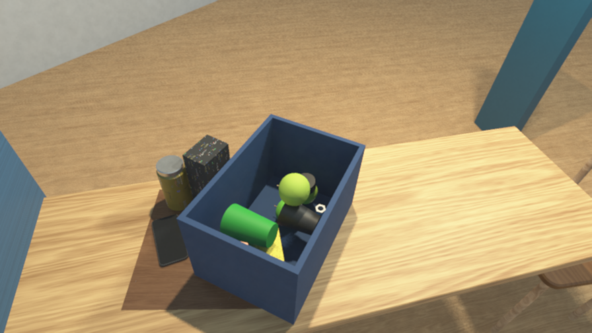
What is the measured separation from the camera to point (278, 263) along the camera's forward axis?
63.7 centimetres

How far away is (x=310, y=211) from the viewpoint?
850mm

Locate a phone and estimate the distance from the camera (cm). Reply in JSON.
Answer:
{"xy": [168, 240], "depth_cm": 90.5}

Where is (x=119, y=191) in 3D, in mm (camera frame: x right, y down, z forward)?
(-500, 72, 1022)

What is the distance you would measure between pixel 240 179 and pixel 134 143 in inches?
66.23

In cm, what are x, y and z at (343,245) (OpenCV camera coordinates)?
(12.1, 20.2, 92.6)

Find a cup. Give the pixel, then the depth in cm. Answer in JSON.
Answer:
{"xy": [248, 226], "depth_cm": 72.4}

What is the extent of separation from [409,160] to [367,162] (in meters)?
0.14

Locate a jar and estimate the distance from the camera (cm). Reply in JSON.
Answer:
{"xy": [174, 182], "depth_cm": 89.9}

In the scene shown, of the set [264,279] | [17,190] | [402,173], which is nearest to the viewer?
[264,279]

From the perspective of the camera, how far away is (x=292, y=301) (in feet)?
2.31

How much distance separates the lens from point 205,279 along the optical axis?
839 millimetres

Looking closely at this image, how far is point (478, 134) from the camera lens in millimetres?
1269

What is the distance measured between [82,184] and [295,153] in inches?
63.35

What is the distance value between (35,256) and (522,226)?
1257mm

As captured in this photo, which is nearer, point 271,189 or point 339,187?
point 339,187

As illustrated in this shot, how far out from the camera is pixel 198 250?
29.50 inches

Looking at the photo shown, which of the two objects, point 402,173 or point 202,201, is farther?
point 402,173

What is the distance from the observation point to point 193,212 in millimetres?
725

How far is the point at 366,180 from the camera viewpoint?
3.583ft
